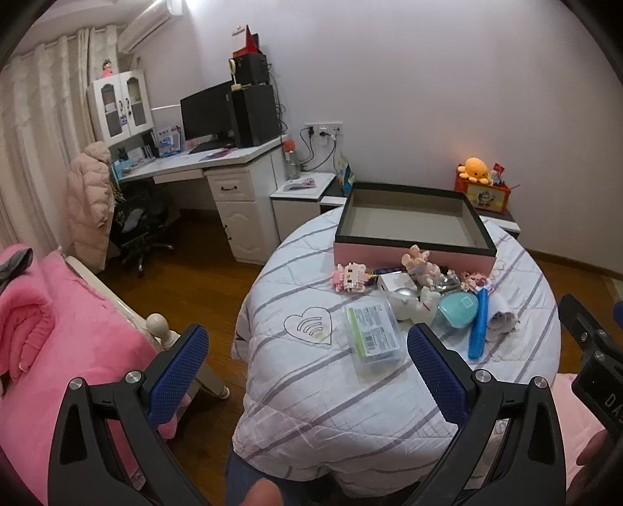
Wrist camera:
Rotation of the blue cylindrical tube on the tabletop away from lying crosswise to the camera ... 65 degrees
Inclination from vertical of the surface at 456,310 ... 84 degrees
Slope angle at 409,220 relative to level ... 1 degree
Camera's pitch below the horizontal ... 38 degrees
